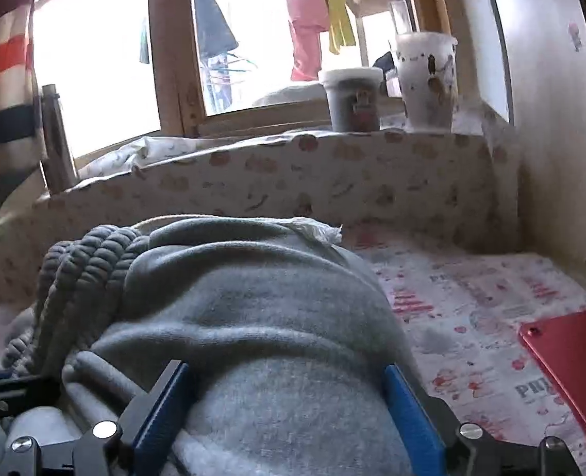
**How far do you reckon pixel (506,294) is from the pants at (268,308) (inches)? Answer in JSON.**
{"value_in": 10.8}

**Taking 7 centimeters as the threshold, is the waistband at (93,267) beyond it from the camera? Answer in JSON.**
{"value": true}

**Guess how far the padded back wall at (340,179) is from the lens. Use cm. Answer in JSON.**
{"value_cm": 46.8}

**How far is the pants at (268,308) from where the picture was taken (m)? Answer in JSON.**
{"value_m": 0.130}

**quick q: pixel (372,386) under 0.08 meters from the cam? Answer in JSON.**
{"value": false}

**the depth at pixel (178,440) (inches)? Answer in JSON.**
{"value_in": 3.1}

